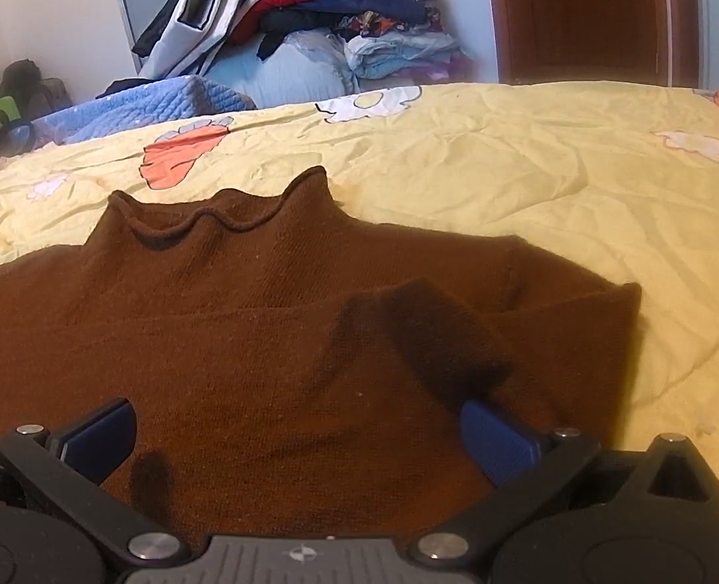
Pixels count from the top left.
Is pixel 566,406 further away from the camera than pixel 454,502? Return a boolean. True
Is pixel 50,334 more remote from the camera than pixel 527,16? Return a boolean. False
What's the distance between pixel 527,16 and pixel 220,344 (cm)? 215.1
